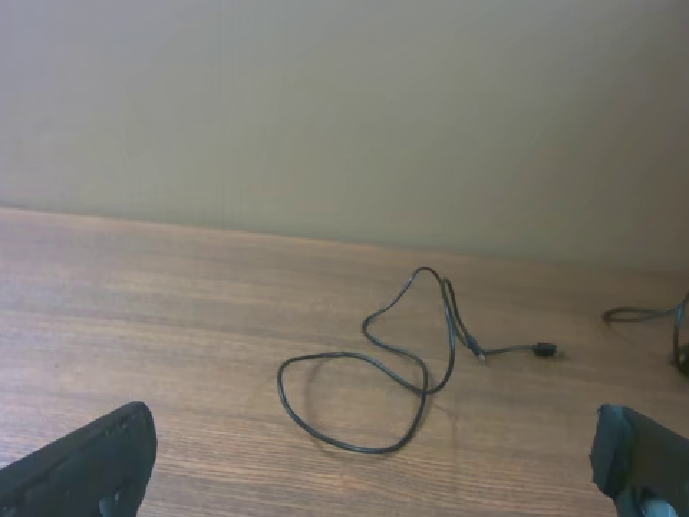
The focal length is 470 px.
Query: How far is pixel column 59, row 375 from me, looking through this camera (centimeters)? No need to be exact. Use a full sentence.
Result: The range from the camera to pixel column 59, row 375 is 38 cm.
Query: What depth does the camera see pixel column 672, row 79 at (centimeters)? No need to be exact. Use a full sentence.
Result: The distance between the lens and pixel column 672, row 79 is 52 cm.
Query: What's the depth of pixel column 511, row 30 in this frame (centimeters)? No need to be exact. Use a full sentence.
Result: The z-distance from the camera to pixel column 511, row 30 is 52 cm.
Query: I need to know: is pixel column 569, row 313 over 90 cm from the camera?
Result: no
